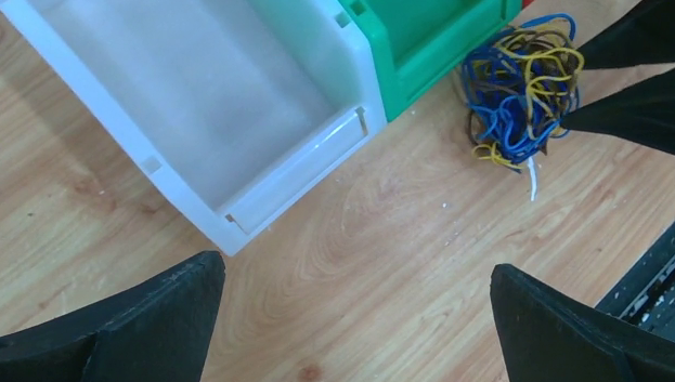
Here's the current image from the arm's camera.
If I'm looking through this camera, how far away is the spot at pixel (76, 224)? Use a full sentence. The spot at pixel (76, 224) sits 10.6 in from the camera.
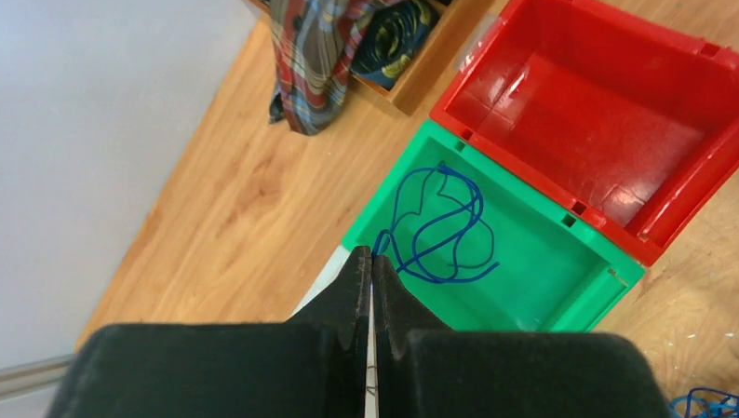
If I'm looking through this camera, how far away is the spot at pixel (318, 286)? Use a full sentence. The spot at pixel (318, 286) sits 13.2 in from the camera.
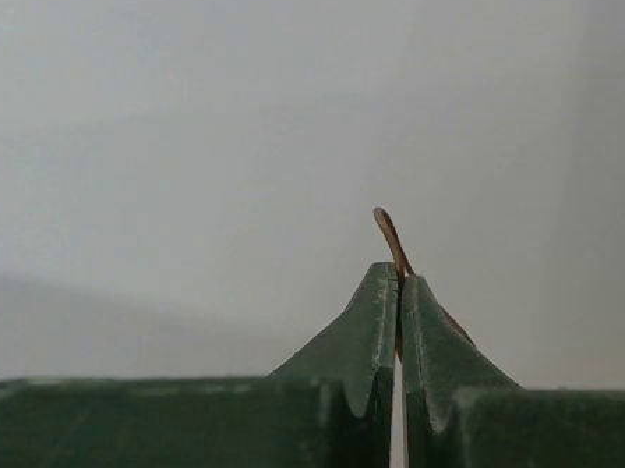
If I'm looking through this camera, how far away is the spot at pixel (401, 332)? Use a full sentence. The spot at pixel (401, 332) sits 4.1 in from the camera.
